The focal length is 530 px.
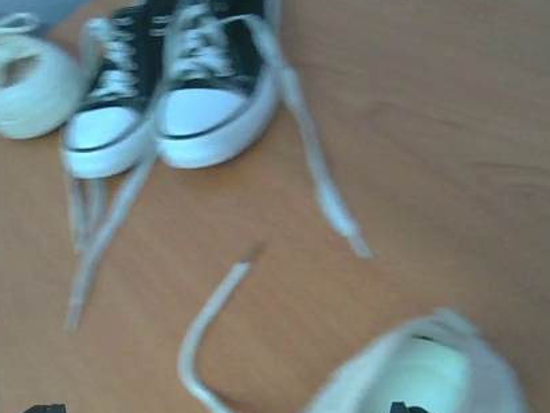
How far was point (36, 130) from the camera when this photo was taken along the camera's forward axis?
1.598 feet

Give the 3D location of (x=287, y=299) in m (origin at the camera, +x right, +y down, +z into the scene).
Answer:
(0.008, 0.060, 0.335)

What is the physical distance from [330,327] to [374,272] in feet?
0.147

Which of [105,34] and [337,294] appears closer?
[337,294]

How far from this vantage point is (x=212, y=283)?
35.7cm

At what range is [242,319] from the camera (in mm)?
335

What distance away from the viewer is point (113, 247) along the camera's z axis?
39.9 cm

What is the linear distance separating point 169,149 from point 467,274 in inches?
8.74

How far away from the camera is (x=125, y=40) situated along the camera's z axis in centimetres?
47.1

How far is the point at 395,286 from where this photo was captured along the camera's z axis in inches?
12.69

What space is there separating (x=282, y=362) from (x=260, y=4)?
31.8 cm

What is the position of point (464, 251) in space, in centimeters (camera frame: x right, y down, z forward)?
(11.2, 2.7, 32.5)

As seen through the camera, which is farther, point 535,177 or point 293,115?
point 293,115

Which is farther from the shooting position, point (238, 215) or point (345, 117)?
point (345, 117)

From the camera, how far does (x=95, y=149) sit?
413 mm

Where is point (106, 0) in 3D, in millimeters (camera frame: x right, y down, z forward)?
(-202, -246, 629)

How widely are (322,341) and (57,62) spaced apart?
0.363 metres

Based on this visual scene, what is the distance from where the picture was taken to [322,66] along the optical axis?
454 mm

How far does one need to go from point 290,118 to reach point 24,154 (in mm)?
266

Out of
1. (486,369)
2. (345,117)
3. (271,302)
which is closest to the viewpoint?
(486,369)

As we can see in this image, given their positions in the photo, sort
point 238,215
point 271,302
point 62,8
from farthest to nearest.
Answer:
1. point 62,8
2. point 238,215
3. point 271,302

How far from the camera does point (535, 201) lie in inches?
13.09

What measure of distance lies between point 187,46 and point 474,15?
227mm
